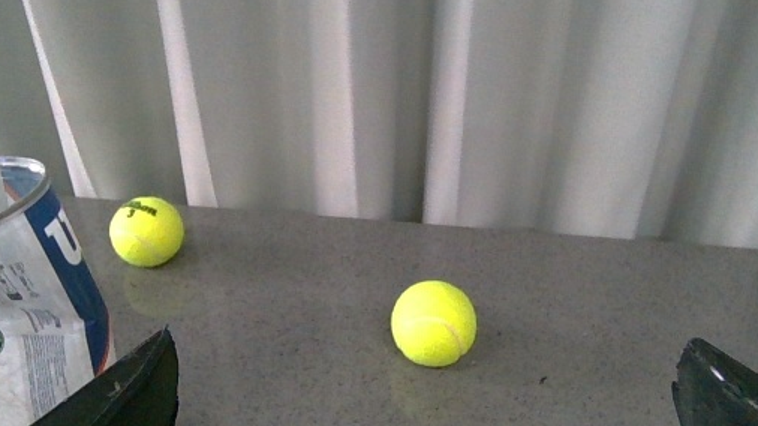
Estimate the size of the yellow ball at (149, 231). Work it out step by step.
Physical size ≈ 6.8 cm
Endpoints: (110, 231), (183, 231)
Apparent size = 183 − 110 = 73 px
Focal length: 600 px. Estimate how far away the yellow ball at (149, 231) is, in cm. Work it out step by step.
Depth = focal length × physical size / apparent size = 600 × 6.8 / 73 = 55.9 cm
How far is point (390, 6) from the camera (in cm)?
56.7
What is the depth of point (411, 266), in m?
0.604
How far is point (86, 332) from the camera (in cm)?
30.4
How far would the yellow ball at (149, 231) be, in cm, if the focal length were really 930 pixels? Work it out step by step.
Depth = focal length × physical size / apparent size = 930 × 6.8 / 73 = 86.6 cm
